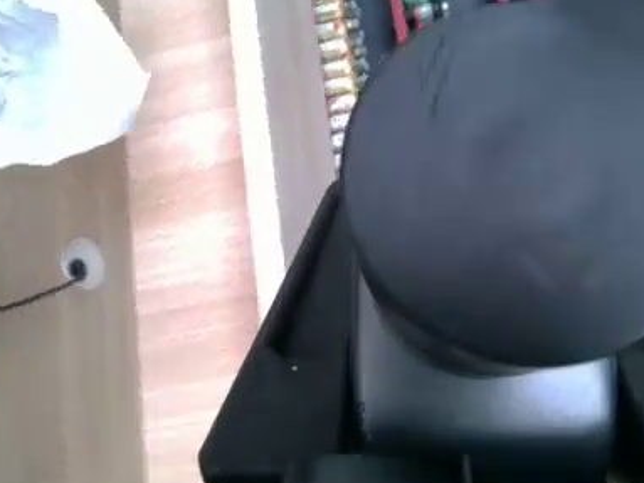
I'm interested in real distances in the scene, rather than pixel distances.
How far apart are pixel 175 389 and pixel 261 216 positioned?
0.264m

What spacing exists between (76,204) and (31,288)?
10.4cm

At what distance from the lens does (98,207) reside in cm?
64.0

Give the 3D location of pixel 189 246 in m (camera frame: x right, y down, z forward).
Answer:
(-0.141, 0.005, 0.626)

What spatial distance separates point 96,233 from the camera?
2.076 feet

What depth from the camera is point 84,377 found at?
58.7 cm

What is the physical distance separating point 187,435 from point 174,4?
0.501 meters

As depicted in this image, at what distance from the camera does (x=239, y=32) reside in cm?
49.7

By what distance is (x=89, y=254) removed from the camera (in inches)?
24.46

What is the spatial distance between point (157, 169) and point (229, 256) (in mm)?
142

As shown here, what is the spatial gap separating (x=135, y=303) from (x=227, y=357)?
13.3cm

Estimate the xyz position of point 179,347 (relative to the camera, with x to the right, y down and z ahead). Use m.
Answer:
(-0.148, 0.112, 0.616)

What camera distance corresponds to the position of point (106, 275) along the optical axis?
0.630 meters

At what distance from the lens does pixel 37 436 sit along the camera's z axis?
1.755ft

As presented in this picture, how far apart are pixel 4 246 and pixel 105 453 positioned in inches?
8.97

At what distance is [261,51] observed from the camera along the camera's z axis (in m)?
0.494

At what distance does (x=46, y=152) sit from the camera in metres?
0.556

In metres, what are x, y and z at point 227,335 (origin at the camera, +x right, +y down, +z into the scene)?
(-0.095, 0.098, 0.598)
